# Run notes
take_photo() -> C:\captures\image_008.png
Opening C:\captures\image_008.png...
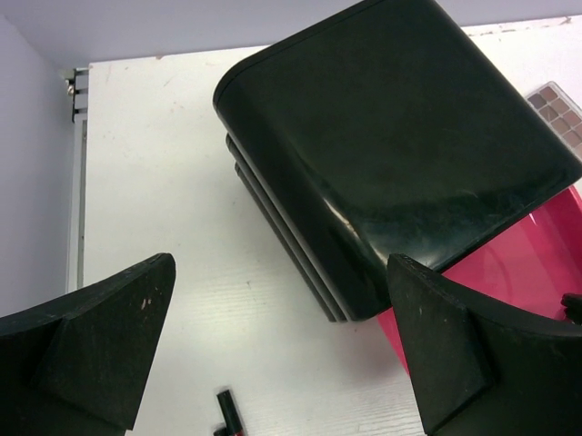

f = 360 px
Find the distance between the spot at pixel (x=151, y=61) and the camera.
45.4cm

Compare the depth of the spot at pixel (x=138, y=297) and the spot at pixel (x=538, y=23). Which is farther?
The spot at pixel (x=538, y=23)

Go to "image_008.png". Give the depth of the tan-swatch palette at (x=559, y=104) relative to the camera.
44.5cm

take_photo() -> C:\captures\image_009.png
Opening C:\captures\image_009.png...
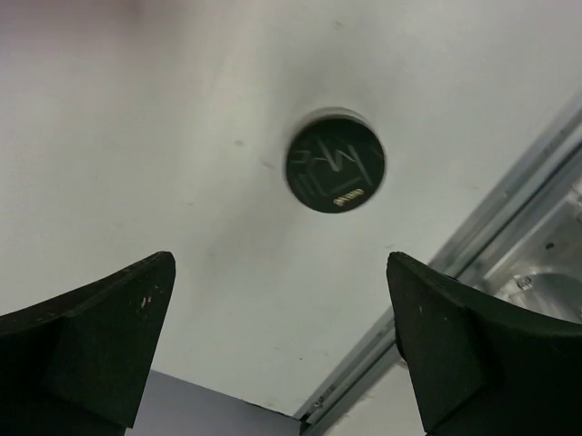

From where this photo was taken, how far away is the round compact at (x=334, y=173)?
21.8cm

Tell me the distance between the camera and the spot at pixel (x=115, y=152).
24.4cm

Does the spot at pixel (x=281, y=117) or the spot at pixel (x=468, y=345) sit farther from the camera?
The spot at pixel (x=281, y=117)

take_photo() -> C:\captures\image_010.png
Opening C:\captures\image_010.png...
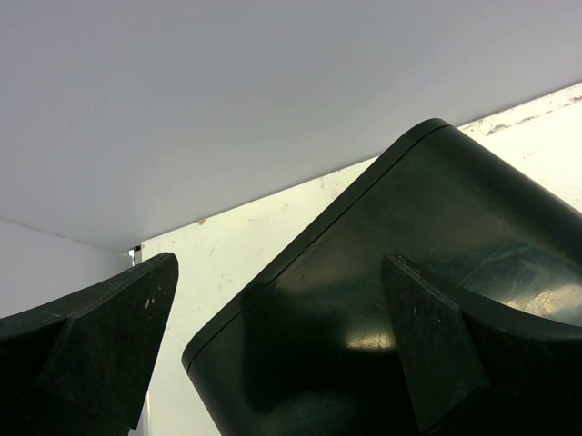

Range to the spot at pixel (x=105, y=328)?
9.5cm

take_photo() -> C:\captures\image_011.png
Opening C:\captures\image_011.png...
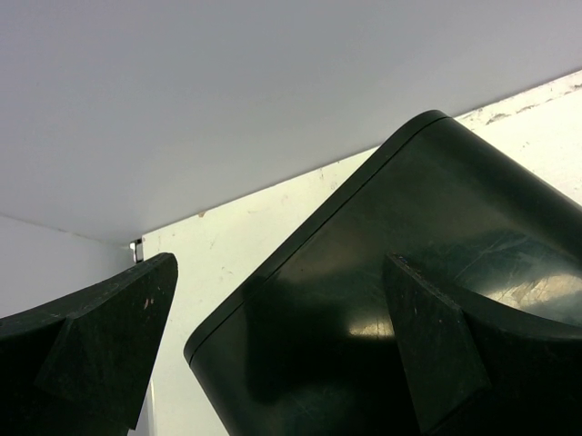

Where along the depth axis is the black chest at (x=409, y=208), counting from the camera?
15.8cm

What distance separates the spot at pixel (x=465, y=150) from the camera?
15.9cm

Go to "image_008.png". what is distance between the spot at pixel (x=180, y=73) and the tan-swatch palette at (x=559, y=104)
48.3cm

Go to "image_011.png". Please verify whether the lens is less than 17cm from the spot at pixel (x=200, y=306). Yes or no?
No

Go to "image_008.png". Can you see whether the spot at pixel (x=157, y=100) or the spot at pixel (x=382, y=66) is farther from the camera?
The spot at pixel (x=157, y=100)

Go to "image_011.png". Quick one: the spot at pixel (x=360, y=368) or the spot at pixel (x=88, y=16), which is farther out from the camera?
The spot at pixel (x=88, y=16)

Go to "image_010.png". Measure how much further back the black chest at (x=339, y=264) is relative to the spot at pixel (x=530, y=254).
2.6cm

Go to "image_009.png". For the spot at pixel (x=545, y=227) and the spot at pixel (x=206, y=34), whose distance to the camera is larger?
The spot at pixel (x=545, y=227)

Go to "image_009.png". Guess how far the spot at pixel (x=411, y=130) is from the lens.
22.8cm

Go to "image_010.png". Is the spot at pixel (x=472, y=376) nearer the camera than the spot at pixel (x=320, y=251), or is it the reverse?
The spot at pixel (x=472, y=376)

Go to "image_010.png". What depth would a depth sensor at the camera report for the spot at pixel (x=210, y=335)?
17.5cm

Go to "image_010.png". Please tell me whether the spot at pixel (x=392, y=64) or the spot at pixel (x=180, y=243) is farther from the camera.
The spot at pixel (x=180, y=243)

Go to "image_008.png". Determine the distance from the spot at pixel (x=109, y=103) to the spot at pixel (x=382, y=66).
35.2cm

